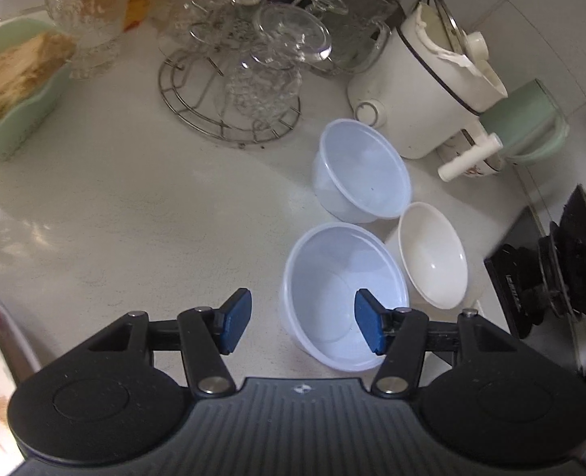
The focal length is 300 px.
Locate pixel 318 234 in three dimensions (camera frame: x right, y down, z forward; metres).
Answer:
(0.019, -0.003, 0.230)

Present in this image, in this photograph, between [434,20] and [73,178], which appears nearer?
[73,178]

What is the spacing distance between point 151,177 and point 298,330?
0.169 m

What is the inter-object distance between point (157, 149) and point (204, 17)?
0.425 ft

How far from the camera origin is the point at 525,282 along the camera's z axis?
0.471m

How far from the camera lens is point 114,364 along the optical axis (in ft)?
0.202

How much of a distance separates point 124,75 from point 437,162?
47.6cm

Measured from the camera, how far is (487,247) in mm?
451

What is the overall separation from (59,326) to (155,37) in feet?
1.094

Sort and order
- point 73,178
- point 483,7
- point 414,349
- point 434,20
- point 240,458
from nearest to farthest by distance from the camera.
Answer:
1. point 240,458
2. point 414,349
3. point 73,178
4. point 434,20
5. point 483,7

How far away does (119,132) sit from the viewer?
229mm

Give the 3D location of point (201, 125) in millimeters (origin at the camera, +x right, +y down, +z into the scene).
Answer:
(-90, -109, 272)

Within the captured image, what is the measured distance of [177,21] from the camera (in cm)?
21.3

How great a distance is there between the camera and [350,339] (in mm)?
254

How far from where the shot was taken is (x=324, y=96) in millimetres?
380

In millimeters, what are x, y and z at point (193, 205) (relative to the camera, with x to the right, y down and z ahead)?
(-83, -27, 242)

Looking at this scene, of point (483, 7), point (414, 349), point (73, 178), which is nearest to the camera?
point (414, 349)

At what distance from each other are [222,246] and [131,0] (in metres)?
0.317

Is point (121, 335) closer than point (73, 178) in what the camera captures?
Yes

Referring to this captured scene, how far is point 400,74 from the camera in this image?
31.0 centimetres

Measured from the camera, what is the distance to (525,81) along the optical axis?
61.2 cm

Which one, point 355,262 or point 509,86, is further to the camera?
point 509,86

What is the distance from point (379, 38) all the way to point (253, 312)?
0.347m
